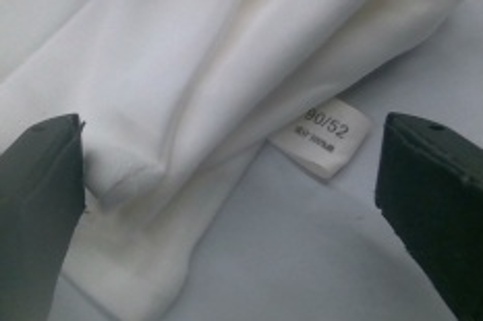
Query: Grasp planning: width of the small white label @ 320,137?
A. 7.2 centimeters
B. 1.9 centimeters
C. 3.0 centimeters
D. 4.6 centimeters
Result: B
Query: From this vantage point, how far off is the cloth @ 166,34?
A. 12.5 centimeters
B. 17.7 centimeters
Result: A
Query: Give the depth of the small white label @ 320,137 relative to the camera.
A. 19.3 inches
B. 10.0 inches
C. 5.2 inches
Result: C
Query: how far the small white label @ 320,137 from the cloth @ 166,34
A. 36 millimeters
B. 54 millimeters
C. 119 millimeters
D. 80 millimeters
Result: B
